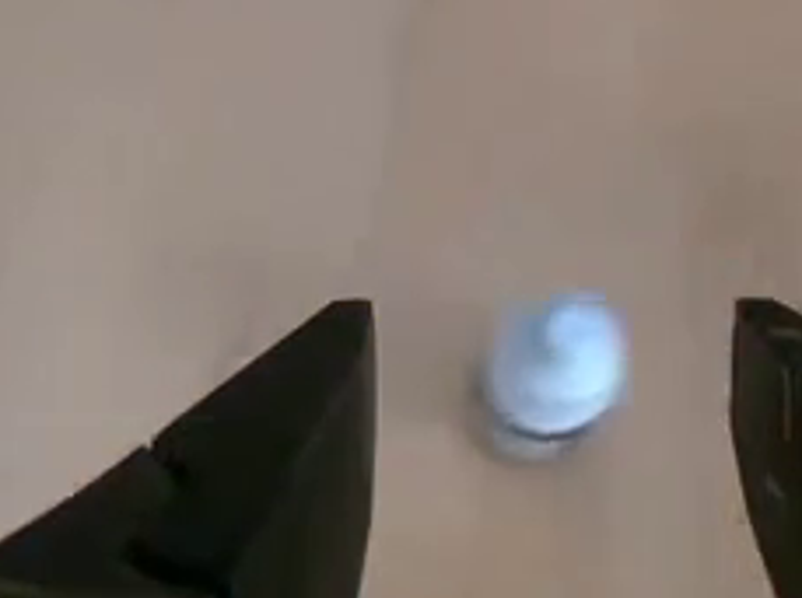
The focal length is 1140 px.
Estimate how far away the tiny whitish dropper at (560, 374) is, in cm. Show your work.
True size ≈ 1.8 cm
Edges: (485, 374), (625, 374)
Size in the image = 625 - 485 = 140 px
Distance = focal length · true size / size in the image = 1140 · 1.8 / 140 = 14.7 cm
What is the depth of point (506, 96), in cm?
19.5
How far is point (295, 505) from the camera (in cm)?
7.3
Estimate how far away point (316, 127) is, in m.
0.192
